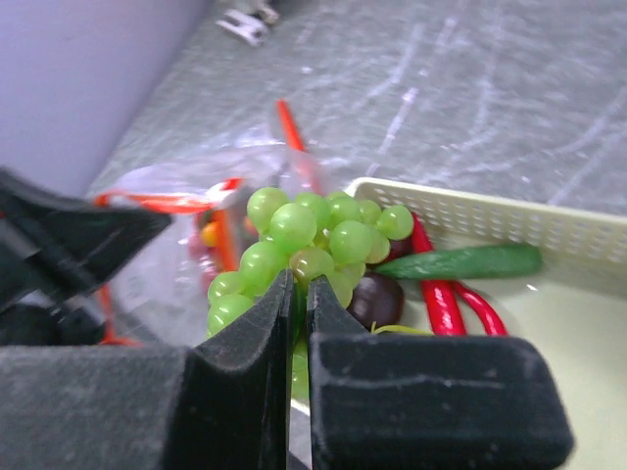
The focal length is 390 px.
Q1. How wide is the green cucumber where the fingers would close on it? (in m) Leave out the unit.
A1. 0.026

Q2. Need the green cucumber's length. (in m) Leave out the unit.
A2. 0.143

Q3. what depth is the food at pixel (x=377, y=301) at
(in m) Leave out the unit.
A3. 0.340

